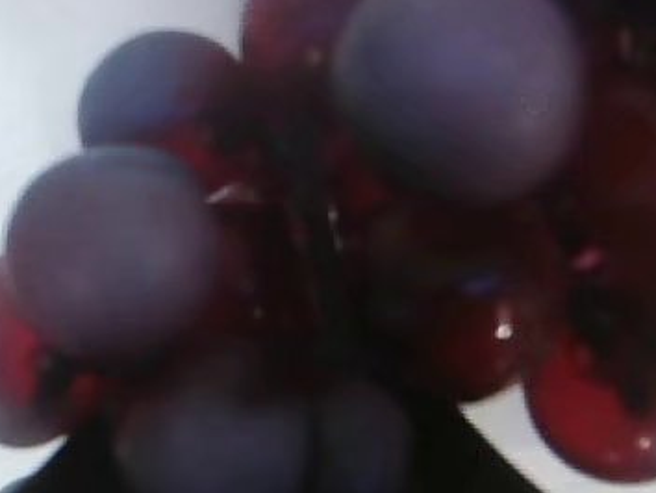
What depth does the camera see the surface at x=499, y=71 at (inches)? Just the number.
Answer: 2.8
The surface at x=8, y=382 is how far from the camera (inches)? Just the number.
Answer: 3.4
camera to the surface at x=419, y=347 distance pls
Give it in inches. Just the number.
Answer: 3.5
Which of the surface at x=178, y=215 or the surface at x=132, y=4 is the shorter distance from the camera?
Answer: surface at x=178, y=215
